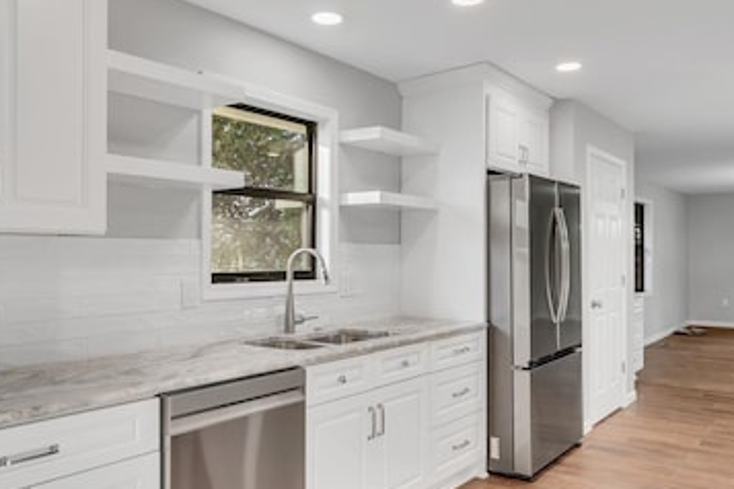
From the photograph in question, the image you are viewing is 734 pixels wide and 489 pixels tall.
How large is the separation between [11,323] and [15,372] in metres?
0.18

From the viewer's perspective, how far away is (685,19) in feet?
9.95

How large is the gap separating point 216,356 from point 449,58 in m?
2.14

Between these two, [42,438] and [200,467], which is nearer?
[42,438]

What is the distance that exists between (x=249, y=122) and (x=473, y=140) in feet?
4.47

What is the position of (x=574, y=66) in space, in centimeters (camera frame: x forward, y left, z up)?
(384, -125, 107)

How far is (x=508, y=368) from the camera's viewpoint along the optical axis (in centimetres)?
383

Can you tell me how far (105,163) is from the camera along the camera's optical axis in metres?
2.30

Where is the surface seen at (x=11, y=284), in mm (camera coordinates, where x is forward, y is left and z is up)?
(2349, 1245, -142)

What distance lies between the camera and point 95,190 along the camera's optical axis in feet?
7.43

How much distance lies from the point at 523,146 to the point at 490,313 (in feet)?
3.91

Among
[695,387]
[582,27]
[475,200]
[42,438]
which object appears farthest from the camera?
[695,387]

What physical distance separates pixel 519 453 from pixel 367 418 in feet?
4.23

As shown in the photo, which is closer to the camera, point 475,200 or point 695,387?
point 475,200

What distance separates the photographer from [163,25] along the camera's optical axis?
2.84 meters

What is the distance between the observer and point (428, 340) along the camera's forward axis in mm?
3370

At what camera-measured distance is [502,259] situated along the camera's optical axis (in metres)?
3.84

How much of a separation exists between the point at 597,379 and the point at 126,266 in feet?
12.3

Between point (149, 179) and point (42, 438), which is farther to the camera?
point (149, 179)

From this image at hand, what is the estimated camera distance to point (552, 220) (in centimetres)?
403

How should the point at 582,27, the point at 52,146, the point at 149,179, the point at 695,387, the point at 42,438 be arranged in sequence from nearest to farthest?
the point at 42,438
the point at 52,146
the point at 149,179
the point at 582,27
the point at 695,387

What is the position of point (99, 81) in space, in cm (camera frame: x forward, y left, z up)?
(228, 91, 56)

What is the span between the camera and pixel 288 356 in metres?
2.65
